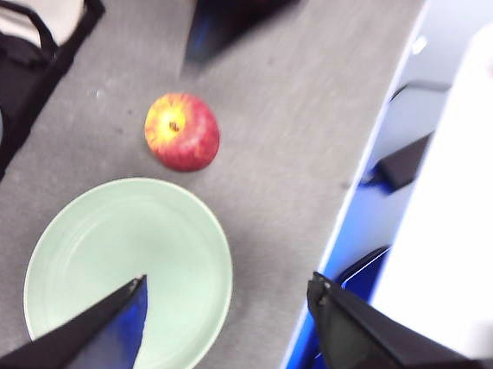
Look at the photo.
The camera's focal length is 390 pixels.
1. Looking at the apple, how wide is it? (in inches) No need to be exact.
3
2. Estimate, in the real 3D scene, the distance from the apple seen at 181,131 to the green plate seen at 131,228. (in inches) No need to be exact.
4
